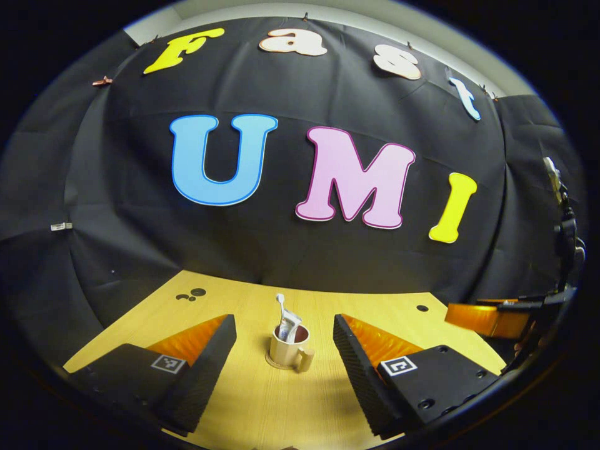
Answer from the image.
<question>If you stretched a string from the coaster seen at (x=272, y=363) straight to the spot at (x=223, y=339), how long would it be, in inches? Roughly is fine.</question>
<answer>14 in</answer>
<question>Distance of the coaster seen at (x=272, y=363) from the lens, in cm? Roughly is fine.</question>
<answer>34 cm</answer>
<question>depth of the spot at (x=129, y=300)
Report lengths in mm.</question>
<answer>467 mm</answer>
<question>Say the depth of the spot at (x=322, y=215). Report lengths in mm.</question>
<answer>581 mm</answer>
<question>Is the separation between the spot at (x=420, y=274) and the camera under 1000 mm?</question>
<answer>yep</answer>
